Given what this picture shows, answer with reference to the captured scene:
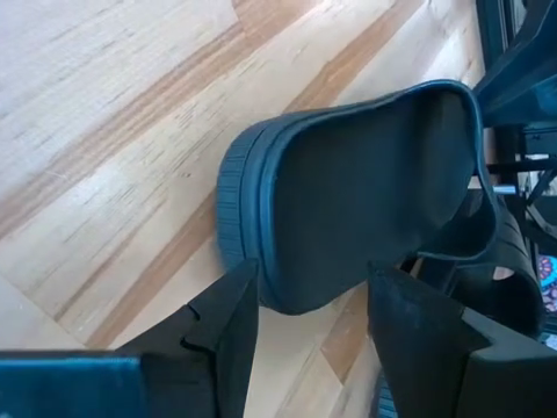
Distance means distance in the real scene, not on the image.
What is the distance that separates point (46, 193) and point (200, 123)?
0.055 metres

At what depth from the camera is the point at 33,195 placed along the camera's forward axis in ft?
0.323

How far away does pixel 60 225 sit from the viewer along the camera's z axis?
0.104 meters

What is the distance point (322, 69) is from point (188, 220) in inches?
4.18

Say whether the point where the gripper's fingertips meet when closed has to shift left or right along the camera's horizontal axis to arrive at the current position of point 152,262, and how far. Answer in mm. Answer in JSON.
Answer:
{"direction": "left", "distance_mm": 53}

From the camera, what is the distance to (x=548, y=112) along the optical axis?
217mm

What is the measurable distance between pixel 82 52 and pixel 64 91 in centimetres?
1.2

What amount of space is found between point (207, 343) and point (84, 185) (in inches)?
2.78

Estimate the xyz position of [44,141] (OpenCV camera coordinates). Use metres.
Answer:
(-0.062, -0.018, 0.100)

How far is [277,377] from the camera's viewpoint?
0.569 feet

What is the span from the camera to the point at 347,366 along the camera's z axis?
0.718 feet

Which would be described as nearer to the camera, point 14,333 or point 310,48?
point 14,333

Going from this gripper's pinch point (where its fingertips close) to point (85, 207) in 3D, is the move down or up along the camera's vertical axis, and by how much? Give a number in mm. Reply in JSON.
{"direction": "up", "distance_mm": 21}

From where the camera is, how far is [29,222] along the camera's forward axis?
98 mm

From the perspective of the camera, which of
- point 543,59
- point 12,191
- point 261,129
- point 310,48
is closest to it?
point 12,191

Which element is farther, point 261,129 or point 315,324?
point 315,324

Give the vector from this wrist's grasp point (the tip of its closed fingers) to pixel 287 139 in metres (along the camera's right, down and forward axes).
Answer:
(-0.009, -0.045, 0.027)

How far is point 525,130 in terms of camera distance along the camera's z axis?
0.419 metres

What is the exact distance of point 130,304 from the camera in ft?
0.392

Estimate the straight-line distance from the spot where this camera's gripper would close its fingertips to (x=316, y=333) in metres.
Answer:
0.097

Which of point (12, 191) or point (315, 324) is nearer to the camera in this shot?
point (12, 191)

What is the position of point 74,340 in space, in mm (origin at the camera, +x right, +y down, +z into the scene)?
(-58, 38, 108)

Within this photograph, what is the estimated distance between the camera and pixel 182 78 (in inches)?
5.11

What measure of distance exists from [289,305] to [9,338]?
0.089 m

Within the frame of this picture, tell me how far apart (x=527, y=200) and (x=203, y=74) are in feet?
1.608

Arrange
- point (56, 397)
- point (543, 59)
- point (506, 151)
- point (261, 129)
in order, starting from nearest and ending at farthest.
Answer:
point (56, 397), point (261, 129), point (543, 59), point (506, 151)

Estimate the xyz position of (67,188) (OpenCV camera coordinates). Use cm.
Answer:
(-5.8, -0.6, 10.5)
